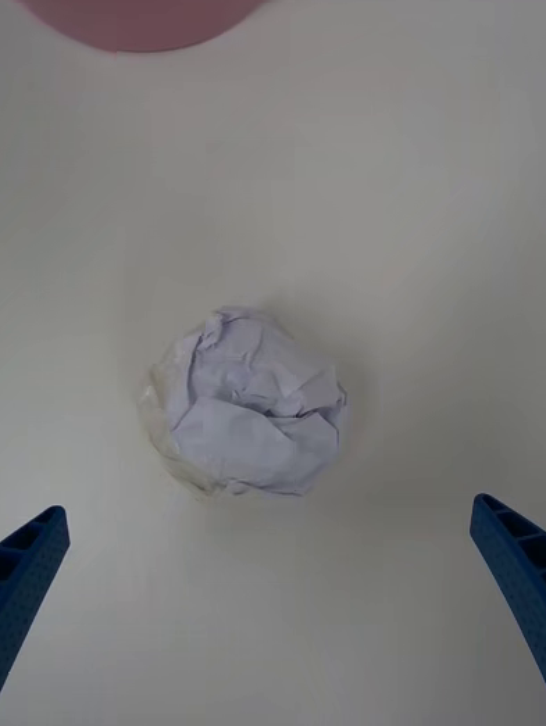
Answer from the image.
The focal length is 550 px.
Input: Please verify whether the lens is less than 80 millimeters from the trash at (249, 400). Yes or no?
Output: No
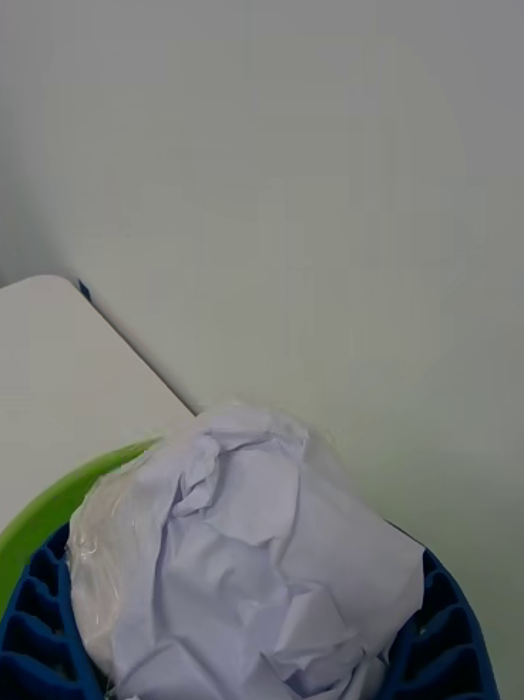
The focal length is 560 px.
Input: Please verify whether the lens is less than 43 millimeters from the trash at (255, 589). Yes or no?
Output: No
